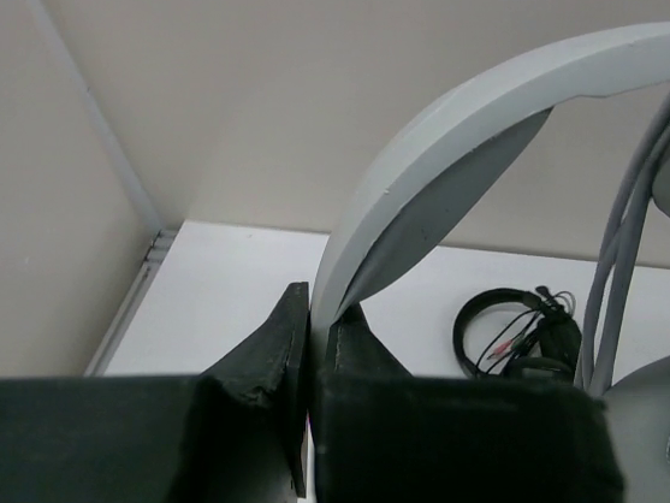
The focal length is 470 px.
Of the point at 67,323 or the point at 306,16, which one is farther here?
the point at 67,323

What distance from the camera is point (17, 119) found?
580 mm

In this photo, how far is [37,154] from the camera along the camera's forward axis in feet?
2.019

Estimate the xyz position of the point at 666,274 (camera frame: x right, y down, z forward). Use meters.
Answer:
(0.544, 0.038, 0.756)

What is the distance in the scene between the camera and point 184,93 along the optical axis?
66.8 cm

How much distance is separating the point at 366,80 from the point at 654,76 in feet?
1.821

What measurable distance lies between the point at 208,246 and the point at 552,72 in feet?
2.621

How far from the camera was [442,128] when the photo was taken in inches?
3.48

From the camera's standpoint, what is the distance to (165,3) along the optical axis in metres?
0.571

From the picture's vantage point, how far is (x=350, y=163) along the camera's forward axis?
2.339ft

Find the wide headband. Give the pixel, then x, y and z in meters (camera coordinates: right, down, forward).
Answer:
(440,158), at (0.020, -0.018, 0.089)

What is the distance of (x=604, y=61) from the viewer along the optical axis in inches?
3.14

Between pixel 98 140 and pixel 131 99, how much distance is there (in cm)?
9.2

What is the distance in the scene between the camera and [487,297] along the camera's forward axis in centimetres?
69.5

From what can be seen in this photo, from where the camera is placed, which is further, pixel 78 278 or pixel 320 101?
pixel 78 278

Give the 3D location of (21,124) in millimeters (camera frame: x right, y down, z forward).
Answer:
(-388, -157, 584)

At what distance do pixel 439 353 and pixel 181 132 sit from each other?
1.675 feet

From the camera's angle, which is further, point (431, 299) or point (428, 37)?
point (431, 299)
